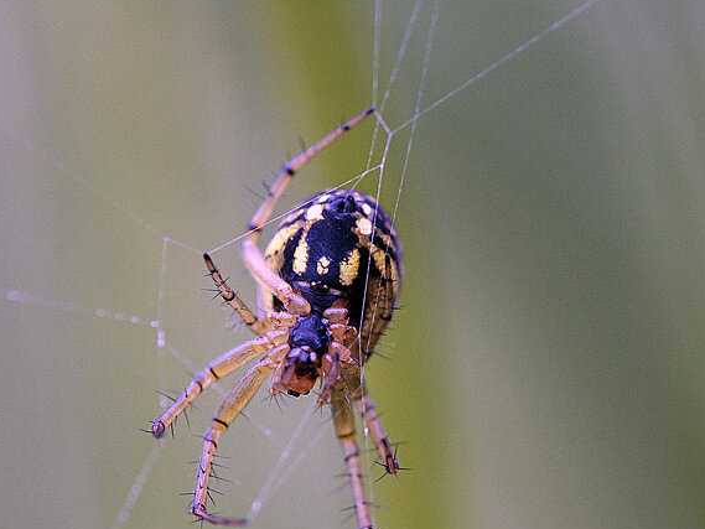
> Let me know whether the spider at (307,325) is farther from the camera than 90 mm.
No.
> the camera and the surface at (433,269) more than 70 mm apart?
No.
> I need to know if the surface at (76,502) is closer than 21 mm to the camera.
No.
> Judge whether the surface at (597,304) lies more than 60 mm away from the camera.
No.
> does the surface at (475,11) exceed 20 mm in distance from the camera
Yes.
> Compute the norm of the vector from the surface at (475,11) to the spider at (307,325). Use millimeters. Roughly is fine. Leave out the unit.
14
